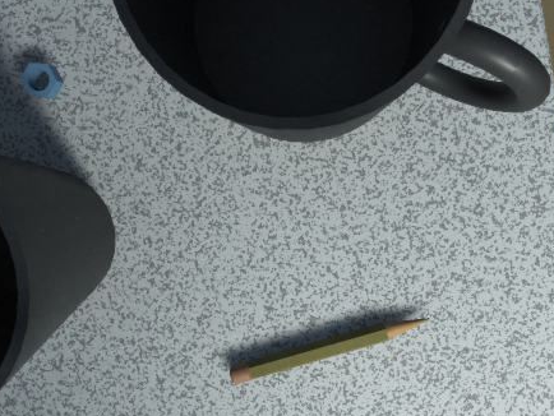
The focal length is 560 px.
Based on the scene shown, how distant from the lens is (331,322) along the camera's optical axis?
234mm

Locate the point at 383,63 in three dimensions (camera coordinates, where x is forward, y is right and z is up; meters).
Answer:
(0.220, 0.042, 0.057)

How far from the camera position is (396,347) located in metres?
0.23

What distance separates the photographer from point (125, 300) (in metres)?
0.24

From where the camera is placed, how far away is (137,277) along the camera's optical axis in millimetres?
238

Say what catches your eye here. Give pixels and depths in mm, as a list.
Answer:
- nut (32,77): 231 mm
- mug (312,13): 220 mm
- pencil (321,350): 227 mm

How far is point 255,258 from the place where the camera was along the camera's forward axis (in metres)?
0.23

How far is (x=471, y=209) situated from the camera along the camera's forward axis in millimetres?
226

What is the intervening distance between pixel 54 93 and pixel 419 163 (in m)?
0.15

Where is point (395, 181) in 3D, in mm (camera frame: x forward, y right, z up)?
(227, 48, 11)

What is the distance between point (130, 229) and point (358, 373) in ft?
0.37

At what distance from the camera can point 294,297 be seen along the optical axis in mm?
234

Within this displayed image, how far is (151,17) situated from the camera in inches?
6.30
